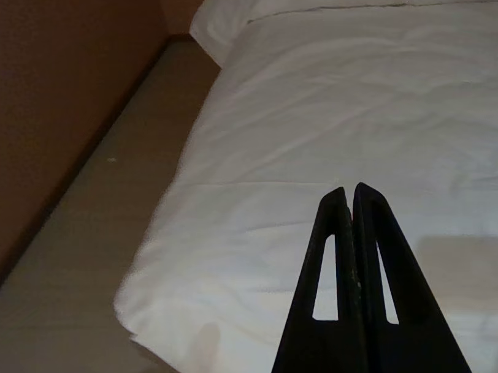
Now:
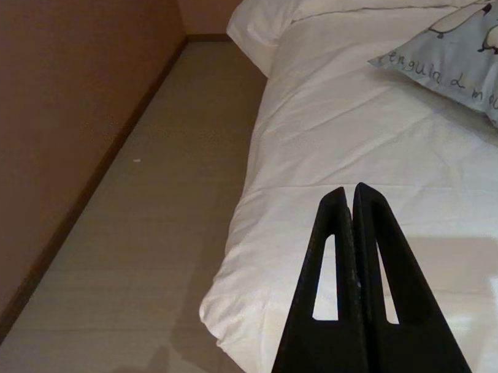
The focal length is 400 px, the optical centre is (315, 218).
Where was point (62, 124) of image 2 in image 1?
[31, 124]
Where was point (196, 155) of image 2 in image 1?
[170, 154]
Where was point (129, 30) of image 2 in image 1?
[105, 30]
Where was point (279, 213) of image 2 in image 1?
[193, 210]
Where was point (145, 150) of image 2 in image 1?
[120, 150]
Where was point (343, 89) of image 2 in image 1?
[281, 87]
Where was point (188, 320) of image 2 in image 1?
hidden
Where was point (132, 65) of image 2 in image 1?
[109, 65]
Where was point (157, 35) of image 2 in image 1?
[137, 35]
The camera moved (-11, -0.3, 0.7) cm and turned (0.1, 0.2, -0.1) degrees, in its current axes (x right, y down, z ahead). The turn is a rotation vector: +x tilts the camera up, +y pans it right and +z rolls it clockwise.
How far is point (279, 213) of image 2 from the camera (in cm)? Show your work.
In image 1: (193, 210)
Lens distortion: small
Without the rotation = (193, 210) rotated by (-0.1, -0.2, 0.1) degrees = (191, 210)
Shift in x = 191 - 279 = -88 px
Pixels from centre = 191 - 315 = -124 px
Depth = (focal length · move right - pixels from centre · move ahead) / shift = (400 · (-11) - (-124) · 0.7) / (-88) = (-4400 - (-86.8)) / (-88) = -4313.2 / (-88) = 49.0 cm
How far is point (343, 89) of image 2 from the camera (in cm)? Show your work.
In image 1: (281, 87)
Lens distortion: small
Without the rotation = (281, 87) rotated by (-0.1, -0.2, 0.1) degrees = (280, 88)
Shift in x = 280 - 343 = -63 px
Pixels from centre = 280 - 315 = -35 px
Depth = (focal length · move right - pixels from centre · move ahead) / shift = (400 · (-11) - (-35) · 0.7) / (-63) = (-4400 - (-24.5)) / (-63) = -4375.5 / (-63) = 69.5 cm
